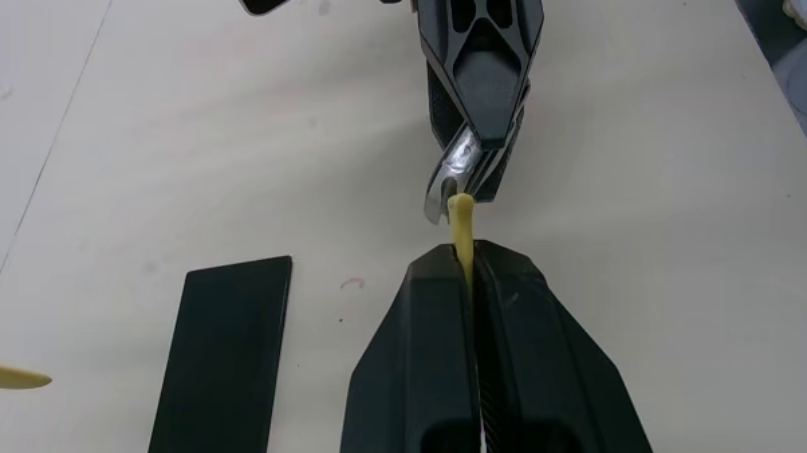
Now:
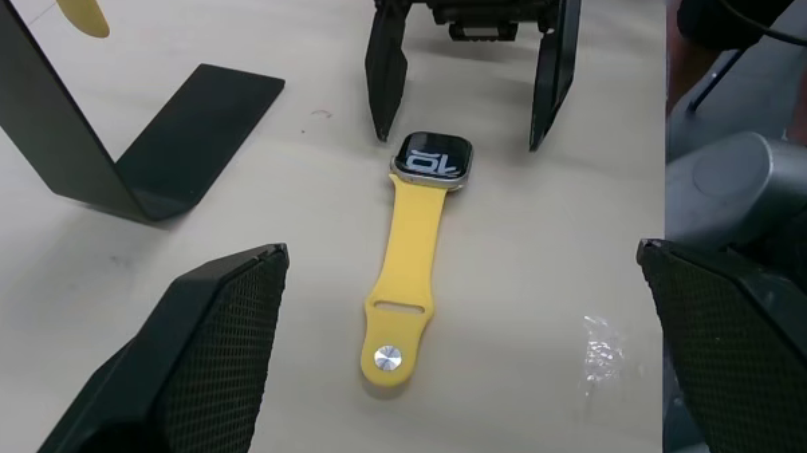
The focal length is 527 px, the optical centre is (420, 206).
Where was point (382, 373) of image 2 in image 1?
out of view
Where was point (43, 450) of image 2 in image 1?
on the gripper
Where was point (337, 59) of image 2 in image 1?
[335, 196]
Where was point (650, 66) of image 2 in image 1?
[718, 27]
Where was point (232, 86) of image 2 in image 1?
[233, 291]
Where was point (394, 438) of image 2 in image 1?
out of view
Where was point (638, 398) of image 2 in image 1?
out of view
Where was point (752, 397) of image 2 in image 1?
on the gripper
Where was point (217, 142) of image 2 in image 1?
[249, 383]
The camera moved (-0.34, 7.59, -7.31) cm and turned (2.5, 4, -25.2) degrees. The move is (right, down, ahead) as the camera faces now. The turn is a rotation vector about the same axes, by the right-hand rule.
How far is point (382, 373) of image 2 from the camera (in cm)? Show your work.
Match in image 1: out of view, so can't triangulate
Depth by eye ≈ 19.8 cm
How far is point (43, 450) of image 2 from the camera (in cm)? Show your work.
Match in image 1: it moves with the camera, so can't triangulate
Depth by eye ≈ 5.5 cm
